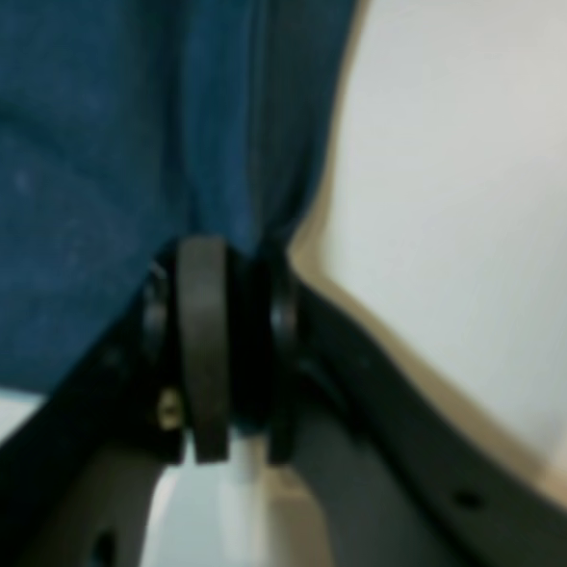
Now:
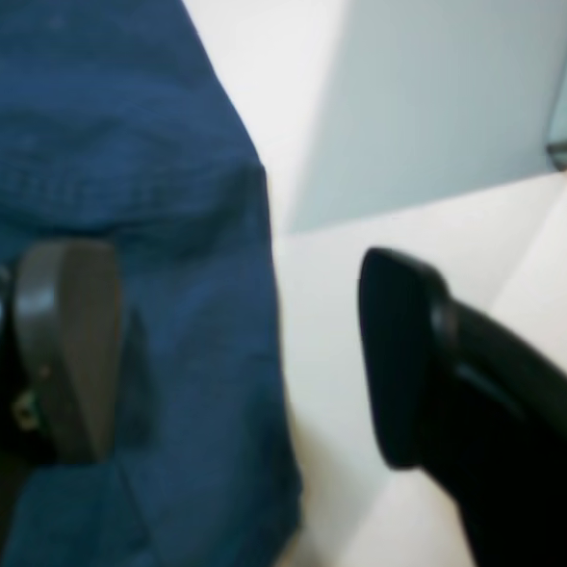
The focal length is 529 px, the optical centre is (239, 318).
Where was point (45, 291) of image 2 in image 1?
moved
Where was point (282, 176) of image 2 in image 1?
out of view
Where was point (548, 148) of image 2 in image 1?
out of view
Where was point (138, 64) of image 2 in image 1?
out of view
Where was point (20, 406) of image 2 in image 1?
on the gripper
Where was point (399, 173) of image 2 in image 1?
out of view
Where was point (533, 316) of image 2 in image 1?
out of view
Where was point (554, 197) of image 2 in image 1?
out of view
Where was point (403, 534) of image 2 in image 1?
out of view
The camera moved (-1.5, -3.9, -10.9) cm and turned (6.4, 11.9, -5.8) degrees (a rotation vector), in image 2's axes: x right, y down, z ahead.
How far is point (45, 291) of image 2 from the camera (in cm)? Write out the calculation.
In image 1: it moved, so can't triangulate
Depth ≈ 7.9 cm
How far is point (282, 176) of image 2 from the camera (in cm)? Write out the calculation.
In image 1: out of view, so can't triangulate
Depth ≈ 22.8 cm
